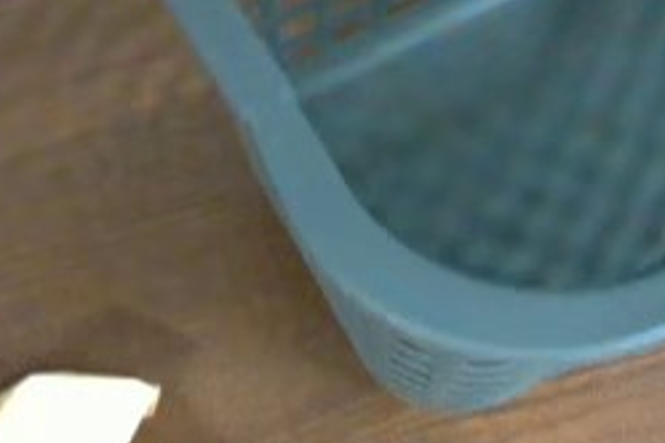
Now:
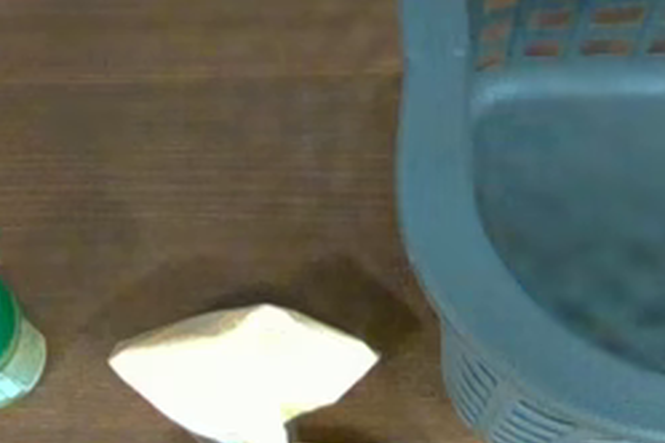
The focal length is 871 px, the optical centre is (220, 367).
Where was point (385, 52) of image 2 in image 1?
[94, 106]
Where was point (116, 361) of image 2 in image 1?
out of view
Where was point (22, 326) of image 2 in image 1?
out of view
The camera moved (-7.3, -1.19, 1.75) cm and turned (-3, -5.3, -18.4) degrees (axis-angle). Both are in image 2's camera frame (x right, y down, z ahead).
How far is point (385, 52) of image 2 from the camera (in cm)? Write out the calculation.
Same point in image 1: (94, 106)
Lens distortion: small
With the camera's turn undone = (94, 106) rotated by (3, 5.3, 18.4) degrees = (270, 43)
Parallax in x = 270 - 385 = -115 px
Pixels from centre = 270 - 220 = 50 px
Depth = (focal length * move right - pixels from centre * move ahead) / parallax = (871 * (-7.3) - 50 * 1.75) / (-115) = (-6358.3 - 87.5) / (-115) = -6445.8 / (-115) = 56.1 cm
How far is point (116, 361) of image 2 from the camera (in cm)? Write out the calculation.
Same point in image 1: out of view, so can't triangulate
Depth ≈ 47.3 cm
